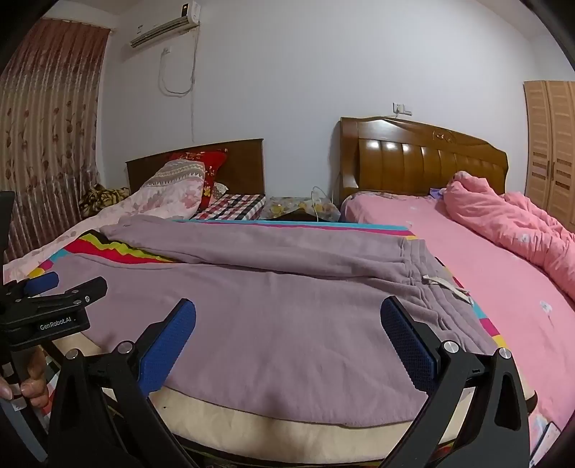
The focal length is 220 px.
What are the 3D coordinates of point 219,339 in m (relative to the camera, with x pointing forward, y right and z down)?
(0.241, -0.084, 0.122)

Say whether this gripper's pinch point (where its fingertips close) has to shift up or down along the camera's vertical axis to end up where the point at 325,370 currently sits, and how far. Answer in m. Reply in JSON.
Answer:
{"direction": "down", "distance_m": 0.099}

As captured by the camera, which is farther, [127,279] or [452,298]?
[127,279]

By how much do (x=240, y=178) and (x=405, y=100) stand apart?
155.5cm

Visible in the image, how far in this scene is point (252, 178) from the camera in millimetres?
1761

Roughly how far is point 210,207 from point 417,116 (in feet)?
5.98

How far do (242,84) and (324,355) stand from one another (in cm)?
193.5

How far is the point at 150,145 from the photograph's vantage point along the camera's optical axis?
68.11 inches

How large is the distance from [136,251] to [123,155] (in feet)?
6.95

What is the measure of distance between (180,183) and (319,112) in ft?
3.83

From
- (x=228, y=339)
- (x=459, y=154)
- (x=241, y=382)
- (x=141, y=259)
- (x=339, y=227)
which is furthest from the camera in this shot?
(x=459, y=154)

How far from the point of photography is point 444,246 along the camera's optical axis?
27.24 inches

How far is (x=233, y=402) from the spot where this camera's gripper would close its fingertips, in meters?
0.13

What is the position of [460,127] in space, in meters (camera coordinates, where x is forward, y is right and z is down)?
(1.393, 1.580, -1.023)

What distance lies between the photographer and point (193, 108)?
1.59 m

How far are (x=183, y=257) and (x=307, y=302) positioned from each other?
0.890 ft

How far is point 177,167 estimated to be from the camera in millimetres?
1433

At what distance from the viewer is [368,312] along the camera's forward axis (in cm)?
27.8

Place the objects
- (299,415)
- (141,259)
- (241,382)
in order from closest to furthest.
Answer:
1. (299,415)
2. (241,382)
3. (141,259)

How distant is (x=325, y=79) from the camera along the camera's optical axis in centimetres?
142.6

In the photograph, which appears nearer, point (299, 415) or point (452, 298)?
point (299, 415)

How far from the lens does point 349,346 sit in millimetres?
227

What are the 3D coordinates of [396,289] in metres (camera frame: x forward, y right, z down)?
(0.309, 0.166, 0.078)

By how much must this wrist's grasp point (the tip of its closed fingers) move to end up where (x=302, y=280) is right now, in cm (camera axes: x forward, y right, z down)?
(22.1, 2.0, 3.1)

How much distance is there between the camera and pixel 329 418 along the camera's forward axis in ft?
0.48

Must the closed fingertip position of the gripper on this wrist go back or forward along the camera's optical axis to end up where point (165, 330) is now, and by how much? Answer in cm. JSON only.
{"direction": "back", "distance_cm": 5.3}
